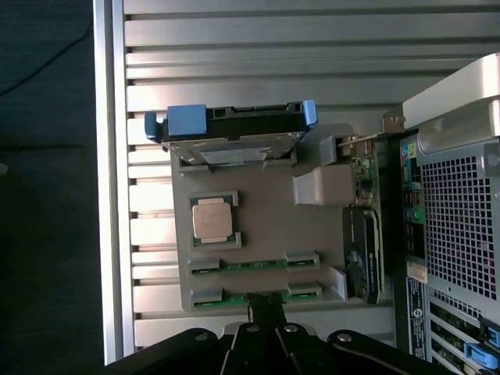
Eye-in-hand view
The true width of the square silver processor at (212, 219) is 4.3 cm.
